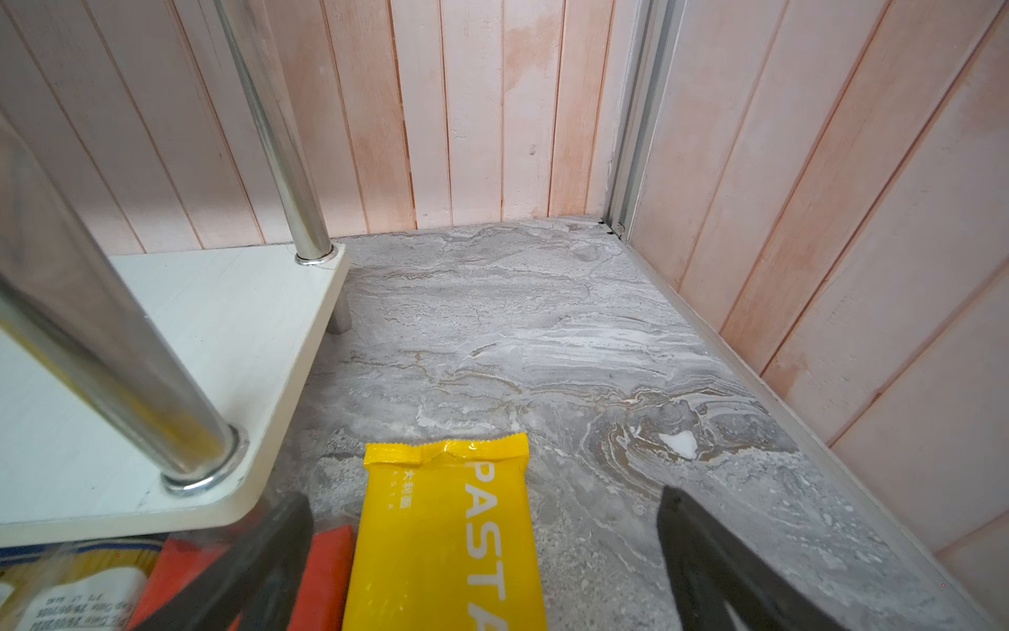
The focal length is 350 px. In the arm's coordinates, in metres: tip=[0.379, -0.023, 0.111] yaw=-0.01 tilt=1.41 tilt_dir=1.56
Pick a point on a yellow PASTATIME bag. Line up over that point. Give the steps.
Yellow PASTATIME bag: pixel (446, 570)
Going straight down, the gripper lands at: (484, 613)
Error right in the picture ≈ -0.016 m
Error up in the picture ≈ 0.015 m
Picture right, in the arm's axes = (cos(yaw), sin(yaw)) = (cos(-0.01), sin(-0.01)) = (1.000, -0.010)
Picture up, in the arm's axes = (-sin(yaw), cos(yaw)) = (0.010, 1.000)
Move = error right * picture right + error up * picture up = -0.016 * (1.000, -0.010) + 0.015 * (0.010, 1.000) = (-0.016, 0.015) m
Goal = tip + move = (0.379, -0.023) + (-0.016, 0.015) = (0.363, -0.008) m
Length of the move = sqrt((-0.016)^2 + 0.015^2) = 0.022 m
Already lined up (within 0.02 m)? 0.022 >= 0.02, so no
